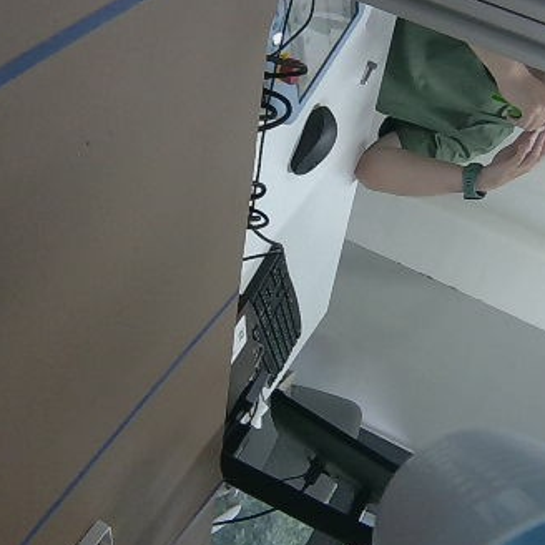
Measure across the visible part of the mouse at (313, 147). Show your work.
Physical size: about 10.1 cm
Endpoints: (303, 172), (329, 109)
Apparent size = sqrt((329 - 303)^2 + (172 - 109)^2) = 68 px
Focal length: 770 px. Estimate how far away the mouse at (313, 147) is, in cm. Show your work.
Distance = focal length * physical size / apparent size = 770 * 10.1 / 68 = 114.4 cm
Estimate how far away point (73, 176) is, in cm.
44.4
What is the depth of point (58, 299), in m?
0.49
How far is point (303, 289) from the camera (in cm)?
152.7
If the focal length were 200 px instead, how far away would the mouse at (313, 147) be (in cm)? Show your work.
Distance = focal length * physical size / apparent size = 200 * 10.1 / 68 = 29.7 cm
